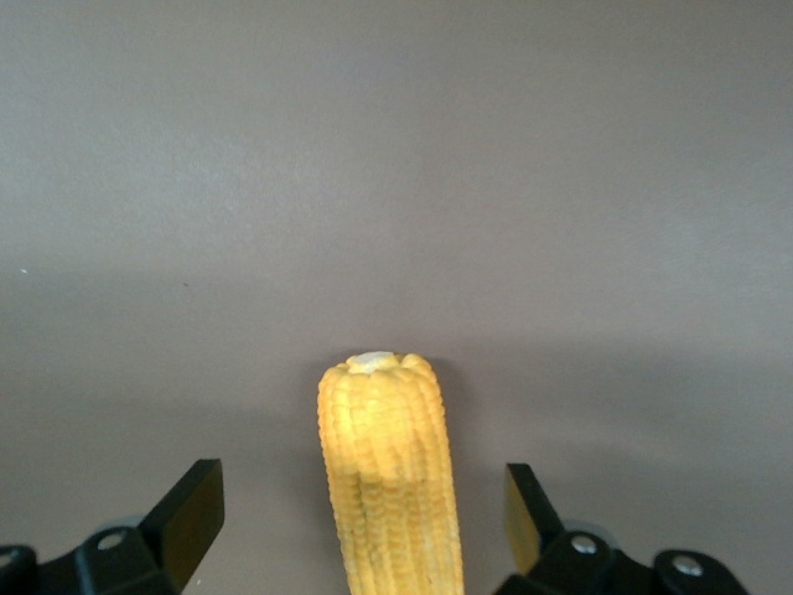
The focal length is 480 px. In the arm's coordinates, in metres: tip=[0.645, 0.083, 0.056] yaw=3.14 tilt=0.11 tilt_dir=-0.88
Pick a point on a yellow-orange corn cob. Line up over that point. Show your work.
Yellow-orange corn cob: at (387, 477)
Spot straight below the gripper: (373, 458)
Error right in the image ≈ 0.005 m
Error up in the image ≈ -0.008 m
Image right, in the arm's axes = (cos(yaw), sin(yaw)) = (cos(3.14), sin(3.14)) = (-1.000, 0.002)
Image up, in the arm's axes = (-sin(yaw), cos(yaw)) = (-0.002, -1.000)
Move = error right × image right + error up × image up = 0.005 × (-1.000, 0.002) + (-0.008) × (-0.002, -1.000) = (-0.005, 0.008) m
New position = tip + move = (0.645, 0.083) + (-0.005, 0.008) = (0.640, 0.091) m
Distance to move = √((-0.005)² + 0.008²) = 0.009 m
Lined up to begin with (within 0.02 m)? 0.009 < 0.02, so yes
